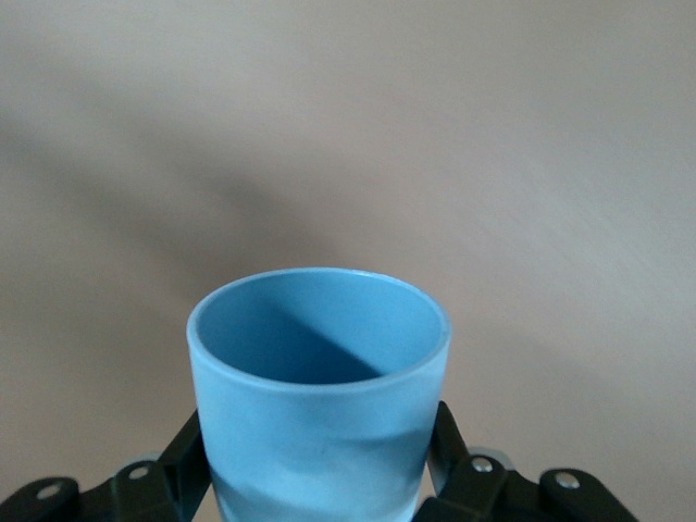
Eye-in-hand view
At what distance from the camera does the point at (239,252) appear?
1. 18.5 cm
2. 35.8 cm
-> 2
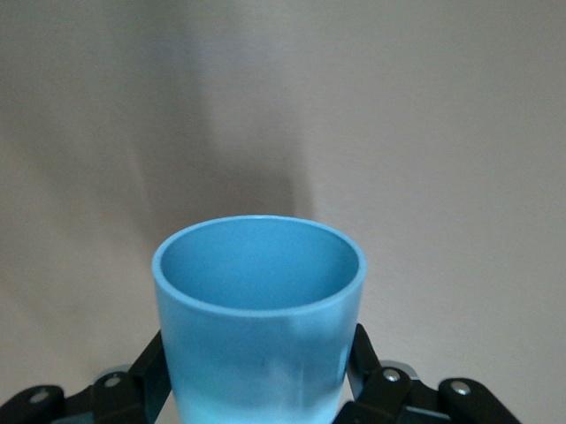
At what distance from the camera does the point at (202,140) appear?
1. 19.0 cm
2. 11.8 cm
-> 1
